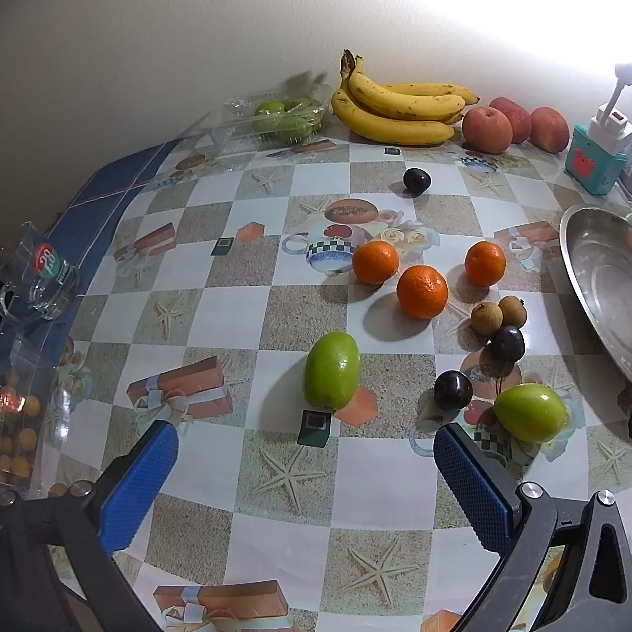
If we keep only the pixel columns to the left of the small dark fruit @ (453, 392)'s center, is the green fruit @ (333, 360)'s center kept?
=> yes
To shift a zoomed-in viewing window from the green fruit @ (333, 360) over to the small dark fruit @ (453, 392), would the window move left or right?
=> right
